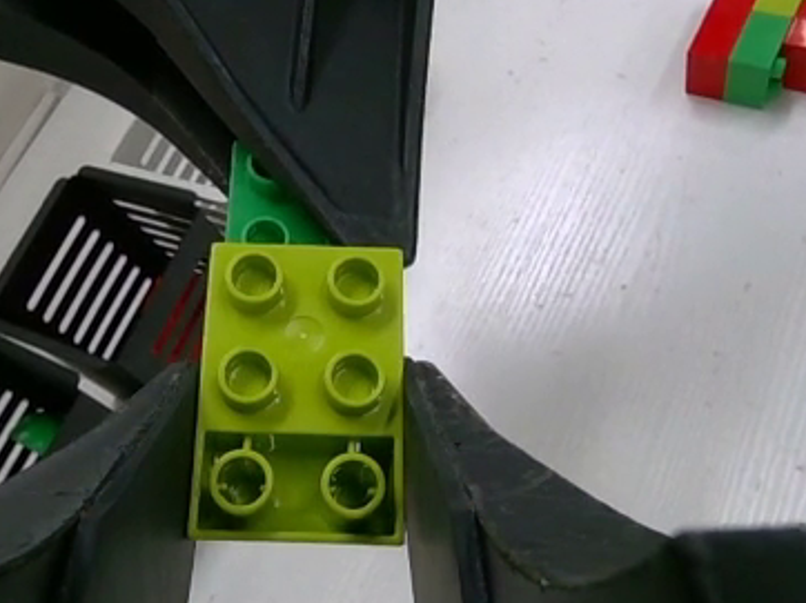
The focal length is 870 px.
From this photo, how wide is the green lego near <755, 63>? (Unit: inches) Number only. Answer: 1.0
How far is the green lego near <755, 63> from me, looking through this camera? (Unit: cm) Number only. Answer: 40.2
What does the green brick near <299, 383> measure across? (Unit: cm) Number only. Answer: 3.0
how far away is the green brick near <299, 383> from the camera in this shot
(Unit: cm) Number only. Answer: 13.1
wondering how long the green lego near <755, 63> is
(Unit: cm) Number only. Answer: 4.2
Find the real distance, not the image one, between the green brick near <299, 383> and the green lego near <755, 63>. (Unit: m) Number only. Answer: 0.357
